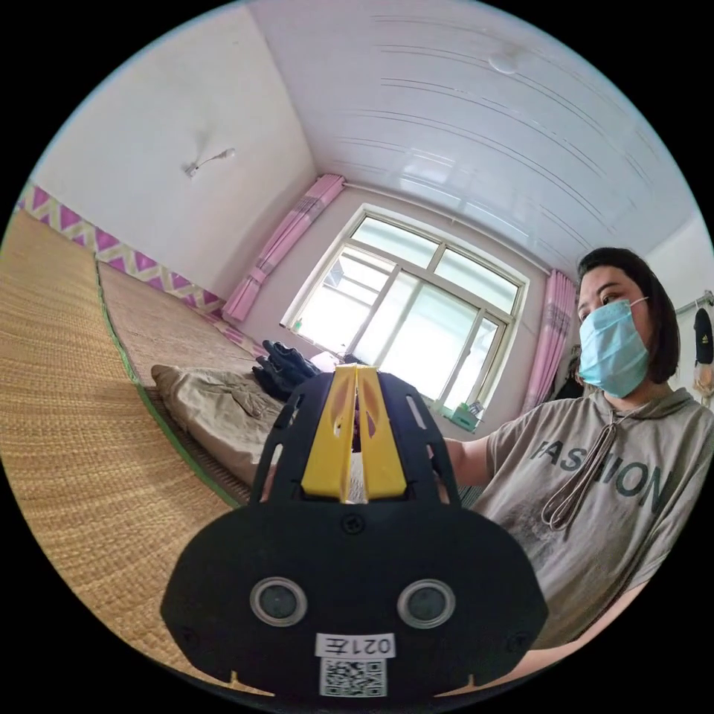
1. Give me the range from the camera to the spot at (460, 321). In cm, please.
213.9 centimeters.
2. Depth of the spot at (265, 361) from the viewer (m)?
0.870 meters.
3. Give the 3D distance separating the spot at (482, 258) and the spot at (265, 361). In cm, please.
266.6 centimeters.
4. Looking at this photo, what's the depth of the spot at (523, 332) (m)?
1.870 meters.
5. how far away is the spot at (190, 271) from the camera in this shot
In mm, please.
1579 millimeters.
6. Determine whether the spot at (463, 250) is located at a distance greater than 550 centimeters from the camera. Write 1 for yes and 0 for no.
0
